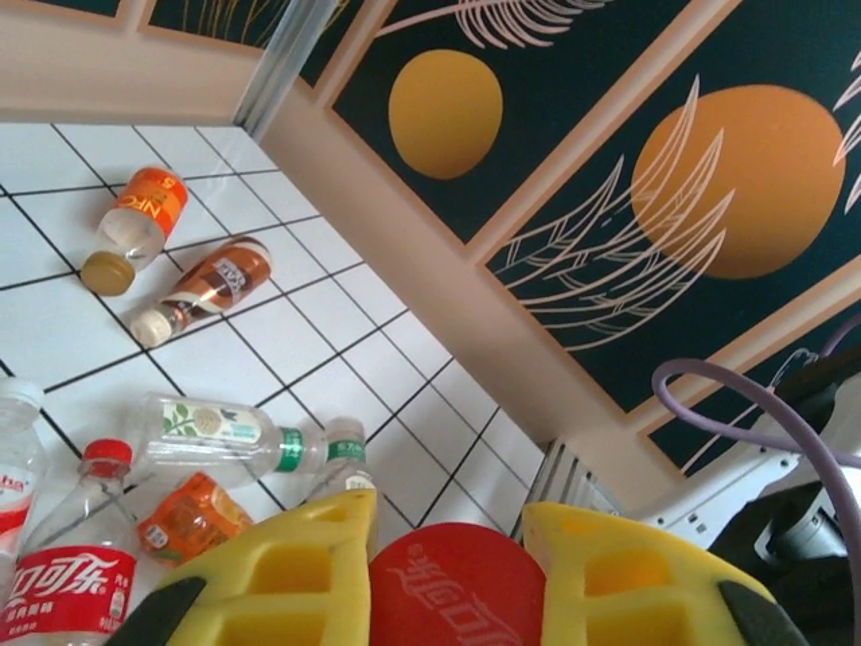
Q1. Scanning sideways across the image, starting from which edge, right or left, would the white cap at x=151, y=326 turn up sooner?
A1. left

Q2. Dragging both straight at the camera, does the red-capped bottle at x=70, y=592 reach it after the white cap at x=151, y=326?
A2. no

